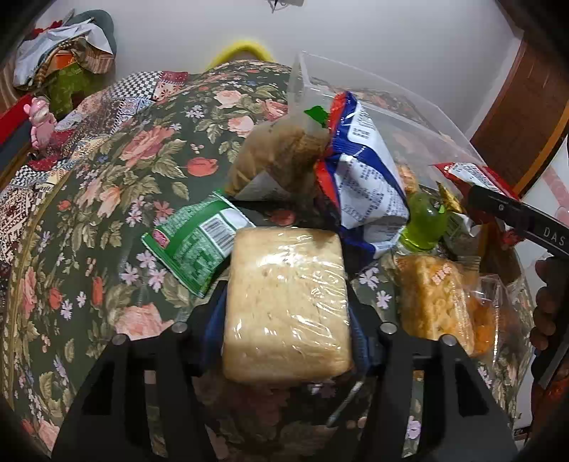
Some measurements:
Q1. Which has the larger depth value, the brown granular pouch at pixel [277, 156] or the dark green floral bedspread at pixel [117, 185]?
A) the dark green floral bedspread
B) the brown granular pouch
A1. A) the dark green floral bedspread

Q2. Pick the farther one: the green-capped bottle at pixel [425, 226] or the green foil sachet at pixel [196, 240].
A) the green-capped bottle
B) the green foil sachet
A2. A) the green-capped bottle

Q3. Under 70 mm from the camera, the blue-and-white crinkled bag at pixel [366, 192]?
A) No
B) Yes
A3. A) No

Q4. Can you tell if the orange cracker pack at pixel [436, 295] is closer to the camera than the point at [179, 74]?
A) No
B) Yes
A4. B) Yes

Q5. How far would I have to move to get from the dark green floral bedspread at pixel [117, 185] to the orange cracker pack at pixel [436, 295] in a straight line?
A) 257 mm
B) 142 mm
A5. A) 257 mm

Q6. Say how far the green-capped bottle at pixel [425, 226] is from the green foil sachet at pixel [196, 240].
A) 164 mm
B) 334 mm
A6. A) 164 mm

Q7. Say the depth of the point at [245, 341].
A) 153 mm
B) 21 mm
C) 79 mm
D) 41 mm
A7. C) 79 mm

Q8. Which object has the greater depth, the point at [107, 236] or the point at [251, 115]?
A) the point at [251, 115]
B) the point at [107, 236]
A8. A) the point at [251, 115]

